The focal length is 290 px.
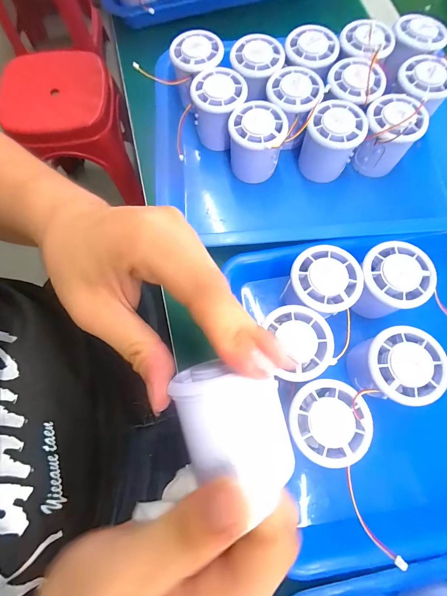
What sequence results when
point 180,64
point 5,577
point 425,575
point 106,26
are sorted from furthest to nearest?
point 106,26 > point 180,64 > point 5,577 > point 425,575

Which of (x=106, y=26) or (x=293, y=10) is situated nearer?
(x=293, y=10)

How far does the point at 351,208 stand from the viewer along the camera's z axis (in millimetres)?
358

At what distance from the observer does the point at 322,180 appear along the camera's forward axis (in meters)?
0.32

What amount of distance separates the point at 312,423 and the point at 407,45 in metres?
0.38

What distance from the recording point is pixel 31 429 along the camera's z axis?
24.6 centimetres

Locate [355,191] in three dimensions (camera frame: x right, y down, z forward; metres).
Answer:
(0.156, -0.126, 0.343)

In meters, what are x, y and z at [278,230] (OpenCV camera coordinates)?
(0.052, -0.063, 0.271)

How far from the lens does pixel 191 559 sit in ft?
0.37

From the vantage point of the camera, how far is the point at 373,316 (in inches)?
10.81

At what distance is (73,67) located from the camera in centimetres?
76.7

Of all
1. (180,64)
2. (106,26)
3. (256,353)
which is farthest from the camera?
(106,26)

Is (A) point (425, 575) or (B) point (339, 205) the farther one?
(B) point (339, 205)

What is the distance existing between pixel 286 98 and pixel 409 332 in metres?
0.24

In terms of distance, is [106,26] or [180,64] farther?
[106,26]

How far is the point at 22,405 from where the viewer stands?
9.80 inches

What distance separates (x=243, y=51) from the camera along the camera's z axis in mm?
296

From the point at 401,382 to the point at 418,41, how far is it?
1.109 ft

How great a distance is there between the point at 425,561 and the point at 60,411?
0.31 meters

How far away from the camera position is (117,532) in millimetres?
129

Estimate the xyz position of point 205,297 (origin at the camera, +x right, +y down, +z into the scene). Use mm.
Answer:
(-7, 0, 123)

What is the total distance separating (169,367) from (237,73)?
30.5cm

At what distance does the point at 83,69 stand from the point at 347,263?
91.9cm
